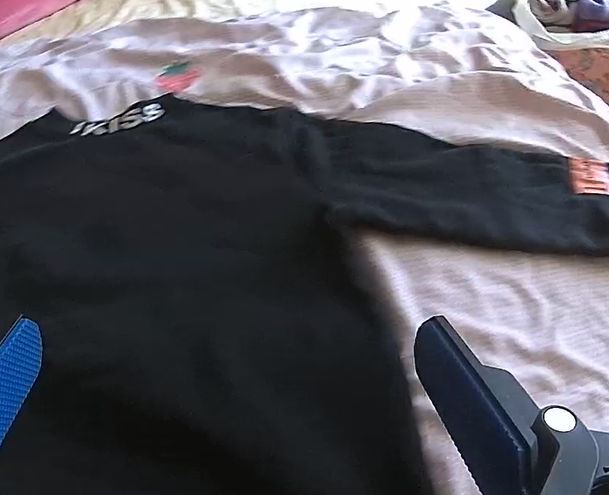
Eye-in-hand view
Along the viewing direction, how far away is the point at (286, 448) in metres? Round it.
It's roughly 0.22 m from the lens.
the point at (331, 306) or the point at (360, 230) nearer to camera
Going with the point at (331, 306).
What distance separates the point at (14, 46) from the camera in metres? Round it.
Somewhere near 0.62 m.
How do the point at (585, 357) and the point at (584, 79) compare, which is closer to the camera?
The point at (585, 357) is closer to the camera.
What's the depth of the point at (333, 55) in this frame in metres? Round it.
I'd estimate 0.52 m.
